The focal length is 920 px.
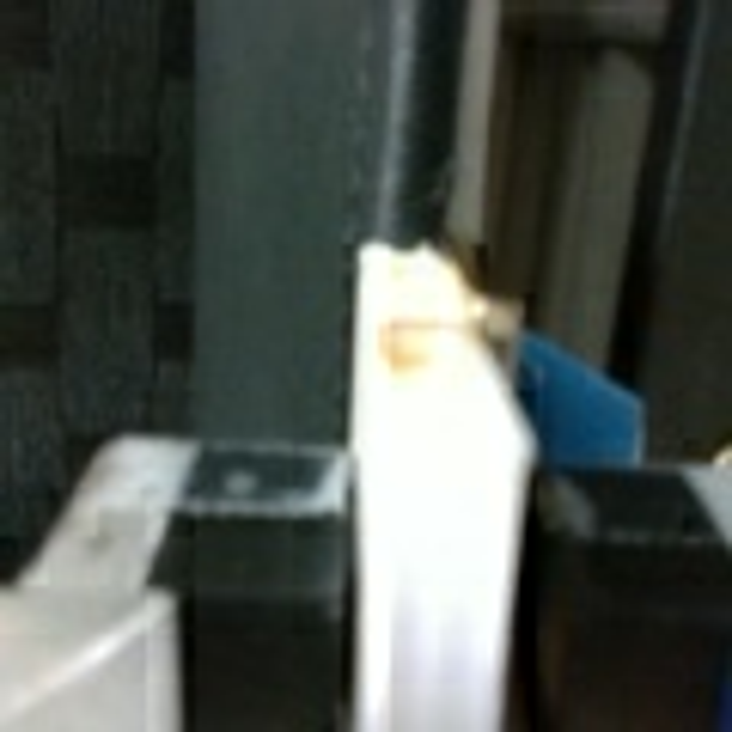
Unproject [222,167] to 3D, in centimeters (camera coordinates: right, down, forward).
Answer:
(-3.7, -4.8, 19.7)

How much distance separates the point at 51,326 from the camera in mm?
378

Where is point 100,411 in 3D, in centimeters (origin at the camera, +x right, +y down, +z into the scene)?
(-12.8, 0.7, 40.3)

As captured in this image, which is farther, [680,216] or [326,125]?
[326,125]

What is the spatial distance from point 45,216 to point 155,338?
66 millimetres

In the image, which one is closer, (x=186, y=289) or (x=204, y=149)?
(x=204, y=149)

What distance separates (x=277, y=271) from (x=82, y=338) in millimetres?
253

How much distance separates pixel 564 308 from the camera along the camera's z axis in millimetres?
78

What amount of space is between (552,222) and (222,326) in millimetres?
137

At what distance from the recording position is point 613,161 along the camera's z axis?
7.4cm

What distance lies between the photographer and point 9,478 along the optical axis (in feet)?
1.327

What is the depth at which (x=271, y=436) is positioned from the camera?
0.167 m

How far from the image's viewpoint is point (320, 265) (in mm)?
134

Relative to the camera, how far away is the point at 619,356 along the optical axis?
78mm

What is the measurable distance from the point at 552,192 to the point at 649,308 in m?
0.013

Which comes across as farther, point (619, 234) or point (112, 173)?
point (112, 173)

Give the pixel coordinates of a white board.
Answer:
[436, 503]

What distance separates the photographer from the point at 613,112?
0.073 m
